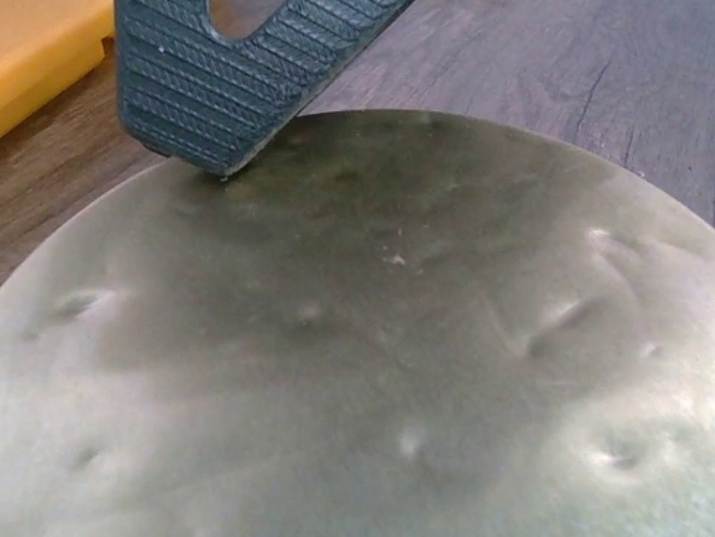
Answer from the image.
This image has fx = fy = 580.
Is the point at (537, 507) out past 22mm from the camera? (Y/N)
Y.
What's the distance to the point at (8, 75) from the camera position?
17.7cm, roughly.
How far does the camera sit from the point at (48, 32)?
19.5cm or so.
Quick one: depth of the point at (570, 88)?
Roughly 24.7cm.
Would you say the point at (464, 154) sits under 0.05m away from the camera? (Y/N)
N.
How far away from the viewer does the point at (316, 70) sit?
7.0cm or so.
